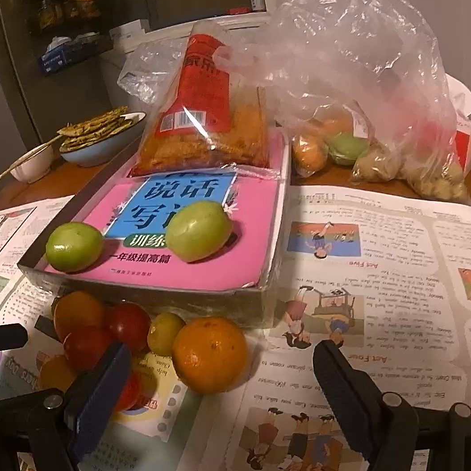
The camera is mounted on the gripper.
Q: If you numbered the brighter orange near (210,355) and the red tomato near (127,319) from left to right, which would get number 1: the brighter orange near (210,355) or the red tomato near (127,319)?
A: The red tomato
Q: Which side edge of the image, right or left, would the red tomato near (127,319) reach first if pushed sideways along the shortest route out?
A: Left
